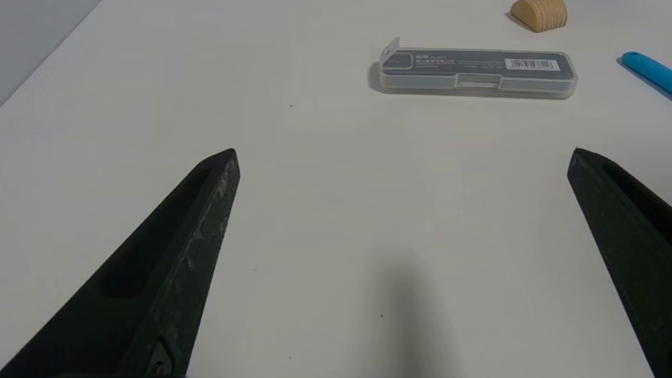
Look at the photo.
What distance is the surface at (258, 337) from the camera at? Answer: 18.9cm.
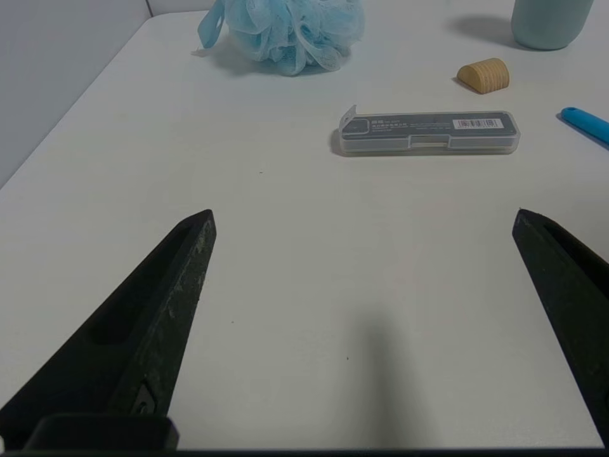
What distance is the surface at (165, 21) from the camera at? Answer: 53.6cm.
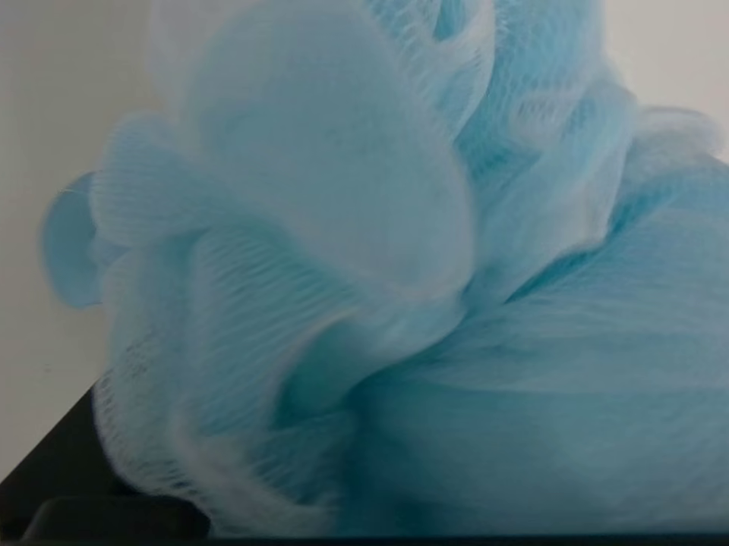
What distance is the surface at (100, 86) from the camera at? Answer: 15.3cm.
